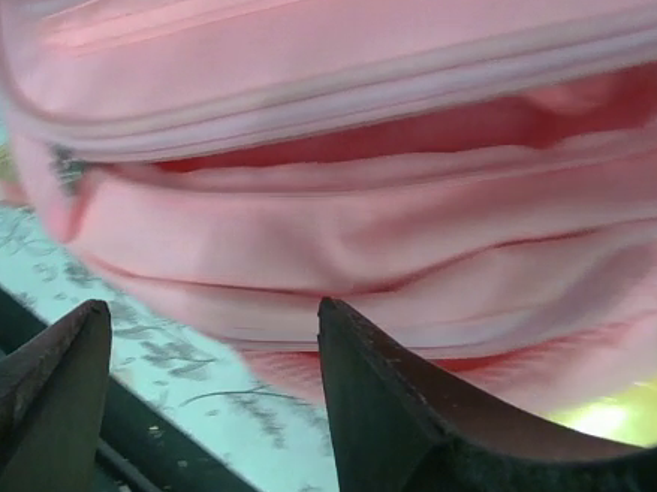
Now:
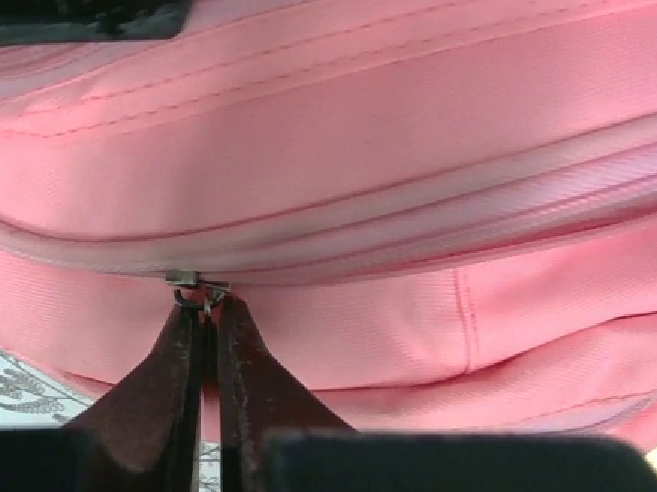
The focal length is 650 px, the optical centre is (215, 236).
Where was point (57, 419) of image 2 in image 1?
[143, 345]
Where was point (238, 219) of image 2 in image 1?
[208, 97]
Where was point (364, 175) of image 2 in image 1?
[298, 59]
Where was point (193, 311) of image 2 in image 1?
moved
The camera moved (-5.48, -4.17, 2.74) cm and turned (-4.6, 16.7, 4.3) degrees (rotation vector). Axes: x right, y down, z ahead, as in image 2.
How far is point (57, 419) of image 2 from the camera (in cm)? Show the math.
Match in image 1: (143, 345)
Lens distortion: small
Corrected for the turn = (143, 345) rotated by (4.6, -16.7, -4.3) degrees = (-52, 311)
Parallax in x = -52 - 57 = -109 px
Pixels from centre = -52 - 215 = -267 px
Depth = (focal length * move right - pixels from centre * move ahead) / parallax = (650 * (-5.48) - (-267) * 2.74) / (-109) = (-3562 - (-731.58)) / (-109) = -2830.42 / (-109) = 26.0 cm
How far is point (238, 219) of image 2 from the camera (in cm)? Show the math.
Match in image 1: (208, 97)
Lens distortion: small
Corrected for the turn = (208, 97) rotated by (4.6, -16.7, -4.3) degrees = (-3, 41)
Parallax in x = -3 - 238 = -241 px
Pixels from centre = -3 - 215 = -218 px
Depth = (focal length * move right - pixels from centre * move ahead) / parallax = (650 * (-5.48) - (-218) * 2.74) / (-241) = (-3562 - (-597.32)) / (-241) = -2964.68 / (-241) = 12.3 cm
